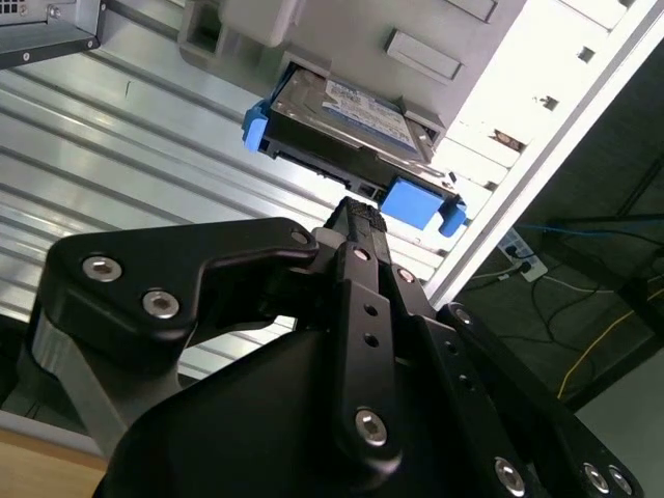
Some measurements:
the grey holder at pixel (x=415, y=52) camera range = 29.7 cm
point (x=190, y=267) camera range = 8.4 cm
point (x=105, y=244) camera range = 7.9 cm
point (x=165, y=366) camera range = 7.3 cm
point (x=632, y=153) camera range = 115.2 cm
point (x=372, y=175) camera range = 20.1 cm
